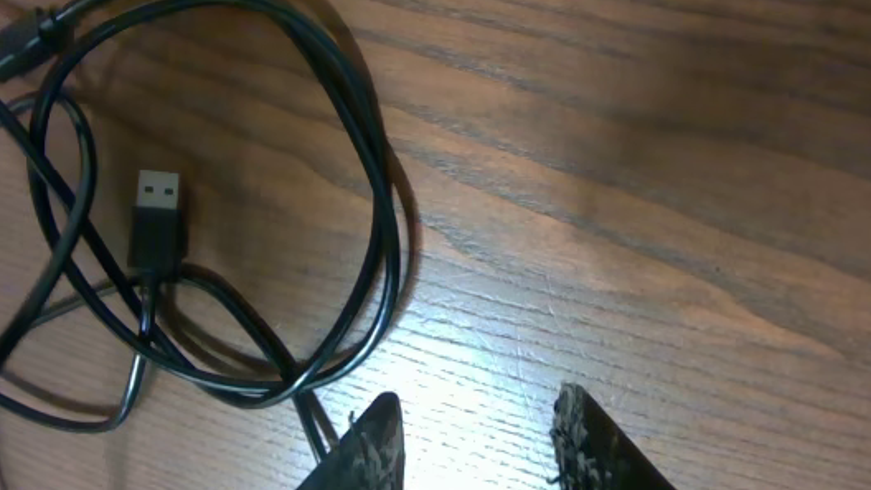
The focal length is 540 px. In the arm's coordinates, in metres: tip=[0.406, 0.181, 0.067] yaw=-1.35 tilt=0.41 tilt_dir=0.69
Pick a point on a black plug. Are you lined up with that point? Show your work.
Black plug: at (33, 38)
Spot straight below the gripper: (514, 349)
Offset right in the image ≈ -0.165 m
Offset up in the image ≈ 0.103 m
Image right, in the arm's axes = (cos(yaw), sin(yaw)) = (cos(-1.35), sin(-1.35)) = (0.219, -0.976)
Image up, in the arm's axes = (-sin(yaw), cos(yaw)) = (0.976, 0.219)
Move = offset right × image right + offset up × image up = -0.165 × (0.219, -0.976) + 0.103 × (0.976, 0.219) = (0.064, 0.184) m
Target = tip + move = (0.406, 0.181) + (0.064, 0.184) = (0.470, 0.365) m
Length of the move = √(0.064² + 0.184²) = 0.195 m
Lined up (within 0.02 m)? 0.195 ≥ 0.02, so no
